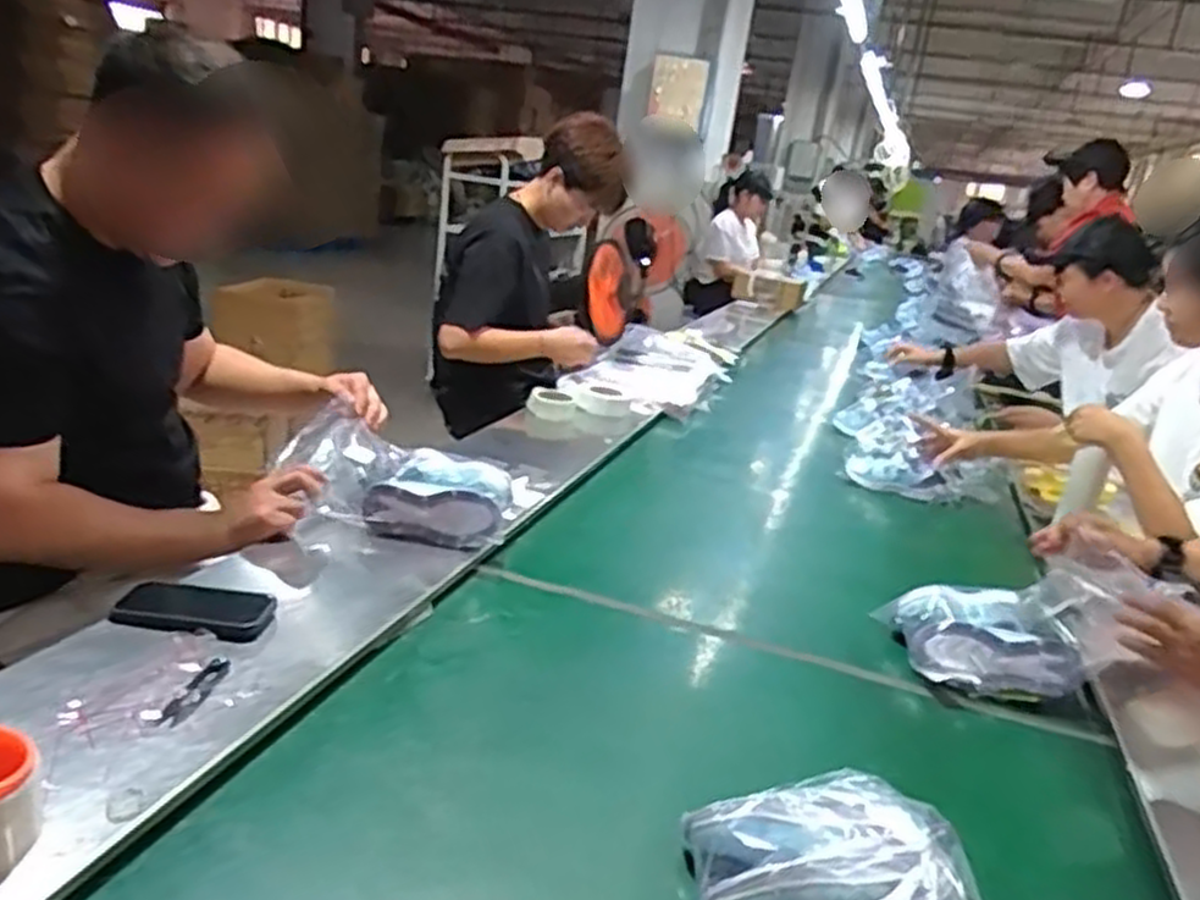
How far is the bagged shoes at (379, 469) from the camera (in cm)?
128.3
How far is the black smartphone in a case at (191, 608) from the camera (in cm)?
96.3
